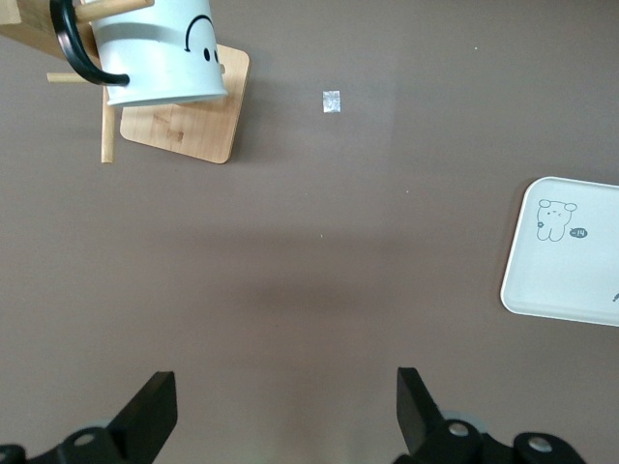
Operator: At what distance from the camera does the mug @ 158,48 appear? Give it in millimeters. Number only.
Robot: 260
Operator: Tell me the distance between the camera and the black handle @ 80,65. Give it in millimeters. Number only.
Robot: 237
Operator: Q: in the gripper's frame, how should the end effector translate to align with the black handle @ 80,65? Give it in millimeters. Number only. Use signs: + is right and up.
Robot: [-138, 165]
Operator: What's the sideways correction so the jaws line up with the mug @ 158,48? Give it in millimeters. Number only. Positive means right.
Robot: -98
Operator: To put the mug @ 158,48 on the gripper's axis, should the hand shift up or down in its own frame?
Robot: up
